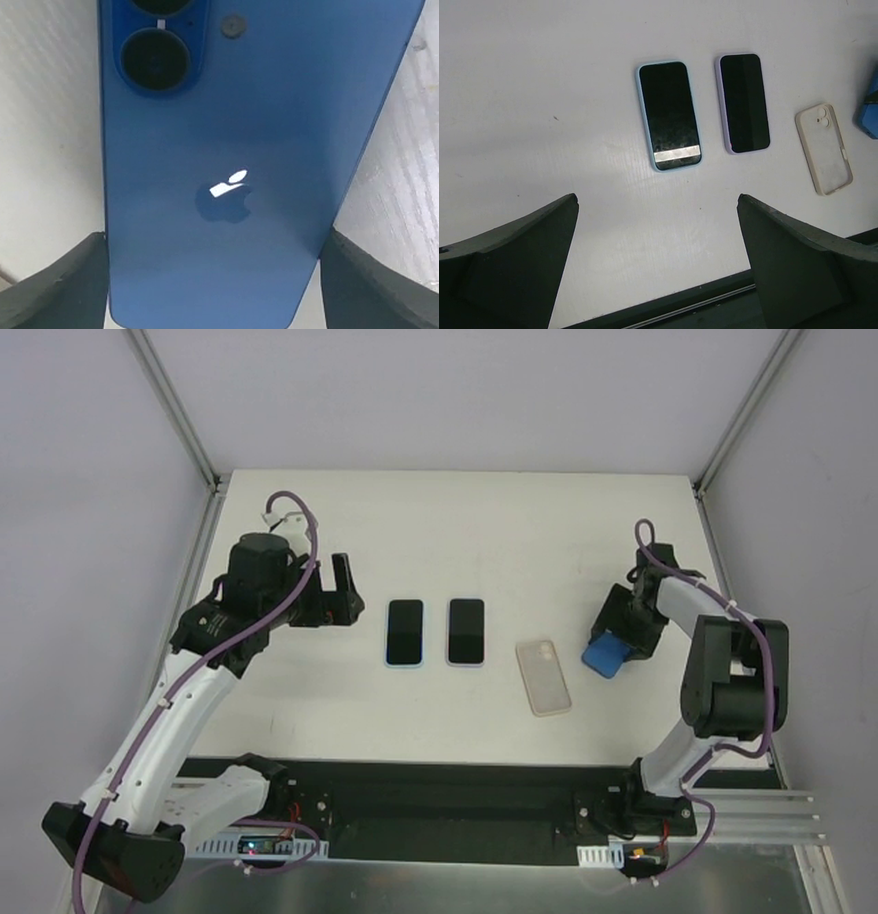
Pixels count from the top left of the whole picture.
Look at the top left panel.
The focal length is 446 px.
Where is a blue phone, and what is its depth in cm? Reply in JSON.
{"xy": [244, 114], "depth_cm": 11.3}
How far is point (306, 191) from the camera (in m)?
0.130
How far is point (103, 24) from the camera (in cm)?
9.9
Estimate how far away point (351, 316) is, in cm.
10.7
